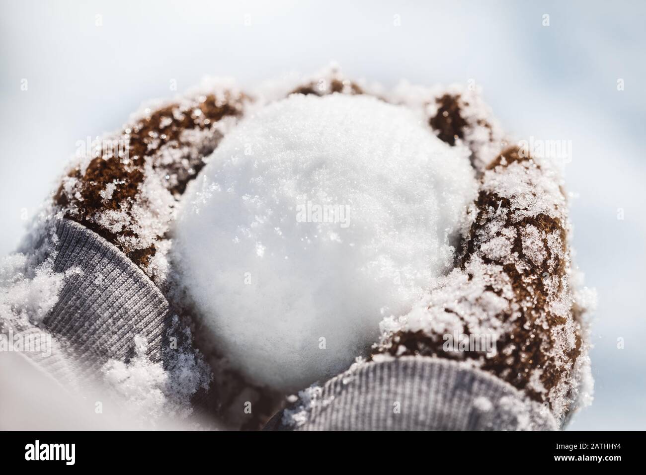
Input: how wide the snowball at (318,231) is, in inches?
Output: 3.5 inches
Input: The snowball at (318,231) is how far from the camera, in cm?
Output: 18.6 centimeters
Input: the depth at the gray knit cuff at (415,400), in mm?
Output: 169 millimeters
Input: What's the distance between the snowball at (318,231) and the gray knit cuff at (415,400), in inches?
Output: 2.1 inches
